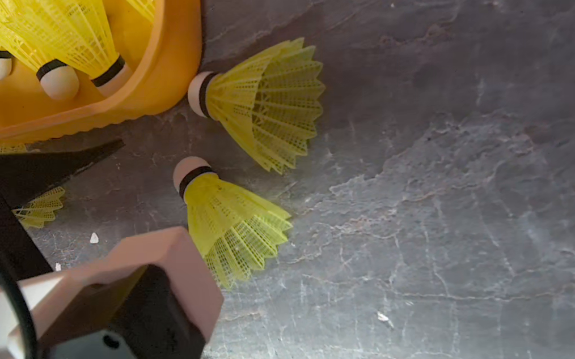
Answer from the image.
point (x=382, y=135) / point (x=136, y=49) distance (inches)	7.0
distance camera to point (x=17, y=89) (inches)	12.2
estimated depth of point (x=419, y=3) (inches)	8.9
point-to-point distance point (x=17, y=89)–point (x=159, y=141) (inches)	6.1
